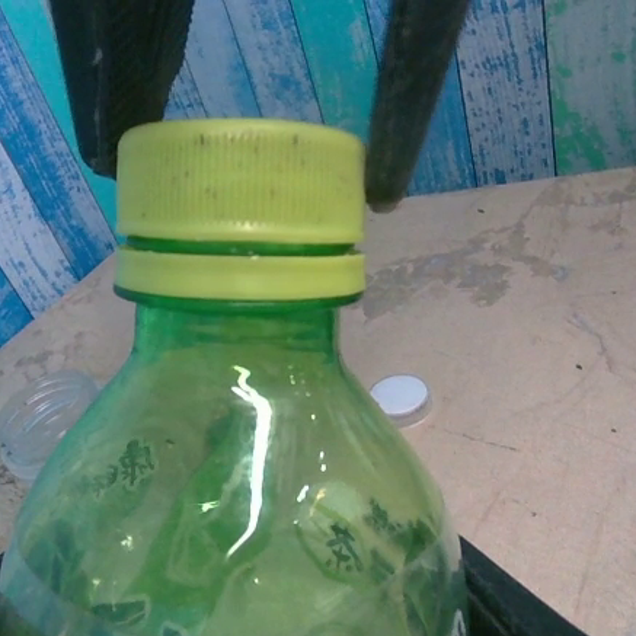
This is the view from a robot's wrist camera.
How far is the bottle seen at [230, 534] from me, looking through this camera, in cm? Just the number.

5.8

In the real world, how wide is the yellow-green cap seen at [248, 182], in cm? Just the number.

1.9

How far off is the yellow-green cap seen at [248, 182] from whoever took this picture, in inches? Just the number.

2.4

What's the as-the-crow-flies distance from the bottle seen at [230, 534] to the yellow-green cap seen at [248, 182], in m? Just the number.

0.037

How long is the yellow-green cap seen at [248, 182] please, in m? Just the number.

0.029

